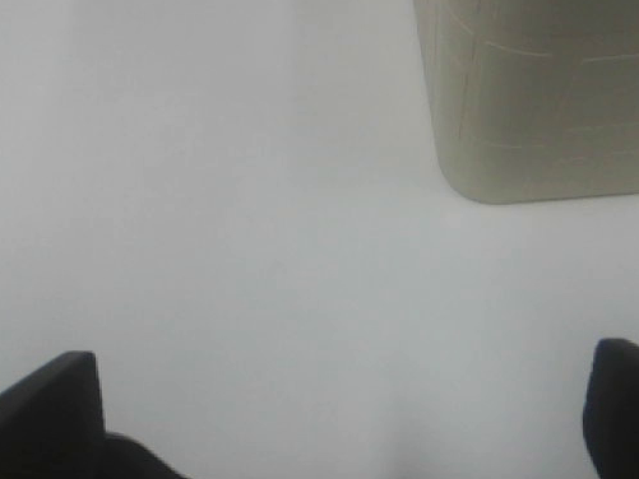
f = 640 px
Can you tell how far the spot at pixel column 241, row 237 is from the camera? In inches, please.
14.8
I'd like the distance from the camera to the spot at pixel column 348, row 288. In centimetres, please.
35.6
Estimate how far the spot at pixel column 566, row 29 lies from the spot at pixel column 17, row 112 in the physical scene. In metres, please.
0.350
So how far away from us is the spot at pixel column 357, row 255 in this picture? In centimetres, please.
36.5
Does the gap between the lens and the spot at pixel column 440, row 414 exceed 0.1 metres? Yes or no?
yes
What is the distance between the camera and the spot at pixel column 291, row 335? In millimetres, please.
346
